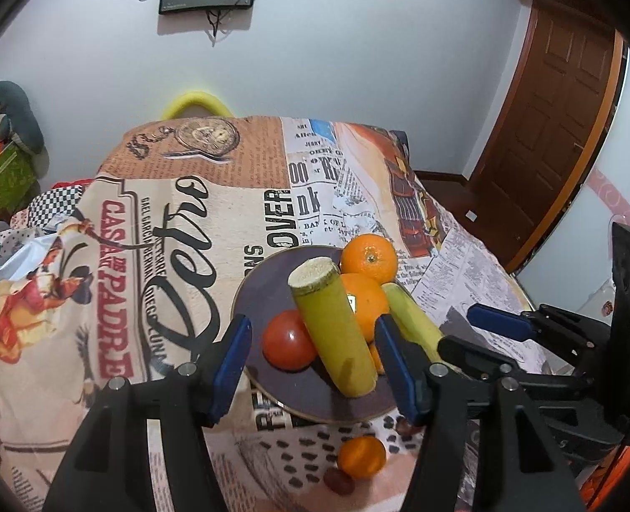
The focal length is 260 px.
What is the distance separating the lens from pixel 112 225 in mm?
261

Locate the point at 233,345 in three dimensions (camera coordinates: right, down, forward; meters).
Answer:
(-0.031, 0.034, 0.091)

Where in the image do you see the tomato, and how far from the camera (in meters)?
(288, 340), 0.183 meters

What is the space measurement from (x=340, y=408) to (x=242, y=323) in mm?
131

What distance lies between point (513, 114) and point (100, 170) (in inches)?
90.53

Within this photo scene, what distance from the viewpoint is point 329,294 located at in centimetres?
16.4

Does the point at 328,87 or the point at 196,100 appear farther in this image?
the point at 328,87

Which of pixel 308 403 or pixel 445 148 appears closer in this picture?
pixel 308 403

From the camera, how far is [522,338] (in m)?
0.13

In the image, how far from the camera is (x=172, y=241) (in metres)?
0.26

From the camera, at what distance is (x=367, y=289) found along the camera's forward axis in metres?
0.21

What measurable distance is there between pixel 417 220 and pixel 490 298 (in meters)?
0.18

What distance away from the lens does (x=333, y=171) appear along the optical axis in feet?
1.40

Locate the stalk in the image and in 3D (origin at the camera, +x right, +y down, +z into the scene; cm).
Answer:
[333,328], at (1.2, 4.9, 16.7)

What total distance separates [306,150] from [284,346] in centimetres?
38.5

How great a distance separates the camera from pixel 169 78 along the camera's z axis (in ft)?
2.61

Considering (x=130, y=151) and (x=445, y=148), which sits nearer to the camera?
(x=130, y=151)

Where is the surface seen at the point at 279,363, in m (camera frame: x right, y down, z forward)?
(-0.028, 0.085, 0.188)

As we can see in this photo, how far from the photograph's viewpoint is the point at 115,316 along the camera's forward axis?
0.20m
